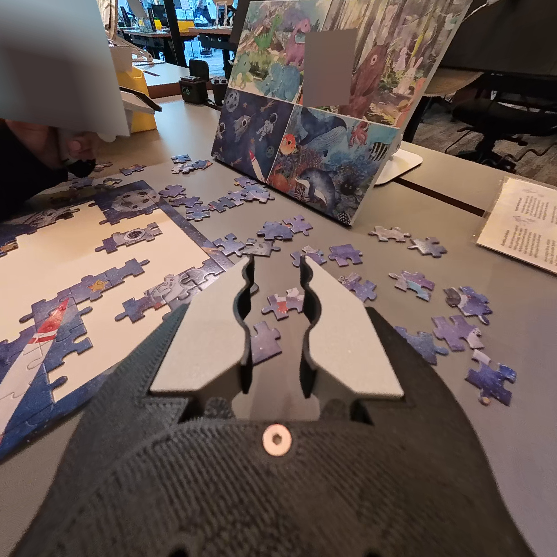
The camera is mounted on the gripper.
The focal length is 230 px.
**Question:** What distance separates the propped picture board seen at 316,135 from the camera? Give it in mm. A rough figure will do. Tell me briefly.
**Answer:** The camera is 307 millimetres from the propped picture board seen at 316,135.

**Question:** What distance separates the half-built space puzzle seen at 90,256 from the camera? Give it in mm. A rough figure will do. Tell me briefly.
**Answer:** The camera is 261 millimetres from the half-built space puzzle seen at 90,256.

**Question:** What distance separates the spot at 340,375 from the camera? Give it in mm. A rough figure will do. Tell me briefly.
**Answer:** The camera is 67 millimetres from the spot at 340,375.

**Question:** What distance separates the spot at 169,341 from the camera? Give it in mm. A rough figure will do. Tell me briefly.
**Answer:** The camera is 77 millimetres from the spot at 169,341.

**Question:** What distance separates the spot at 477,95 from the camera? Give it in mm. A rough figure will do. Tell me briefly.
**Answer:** The camera is 1683 millimetres from the spot at 477,95.

